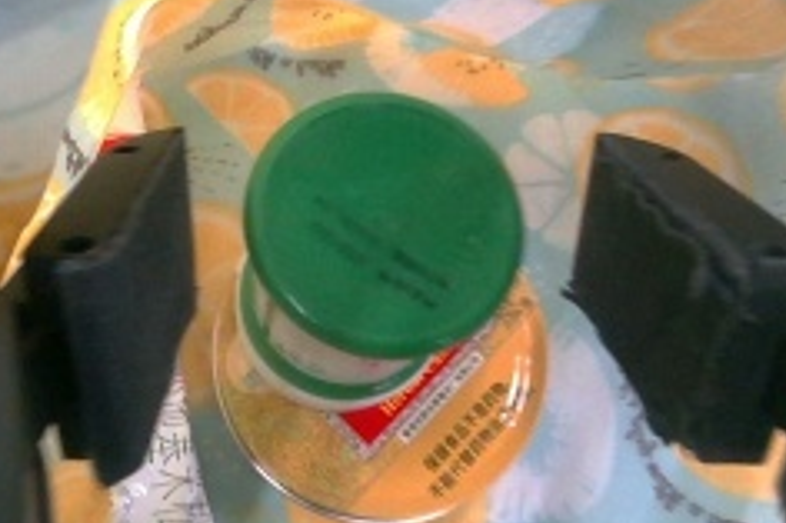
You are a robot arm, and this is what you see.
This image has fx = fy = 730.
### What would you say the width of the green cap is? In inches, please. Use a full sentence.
The width across the green cap works out to 1.6 inches.

